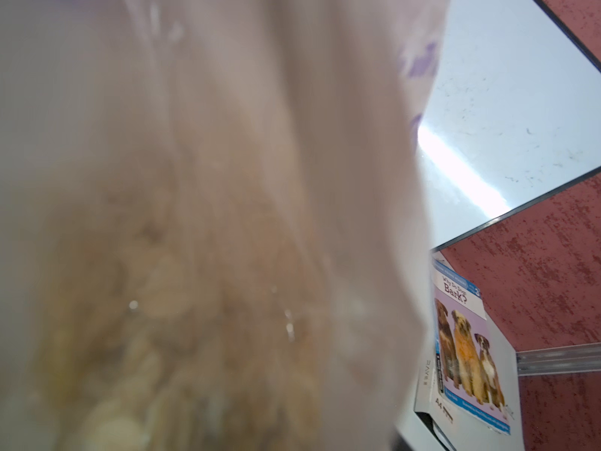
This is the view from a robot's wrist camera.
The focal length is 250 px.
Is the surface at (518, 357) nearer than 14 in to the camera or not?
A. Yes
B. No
B
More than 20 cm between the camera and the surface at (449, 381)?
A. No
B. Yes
B
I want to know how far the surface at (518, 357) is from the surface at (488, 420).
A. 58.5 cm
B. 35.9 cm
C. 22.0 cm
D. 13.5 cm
B
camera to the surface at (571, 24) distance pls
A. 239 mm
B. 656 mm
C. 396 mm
C
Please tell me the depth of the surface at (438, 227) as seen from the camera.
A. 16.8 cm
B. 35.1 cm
B
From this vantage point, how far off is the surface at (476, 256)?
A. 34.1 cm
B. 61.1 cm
B
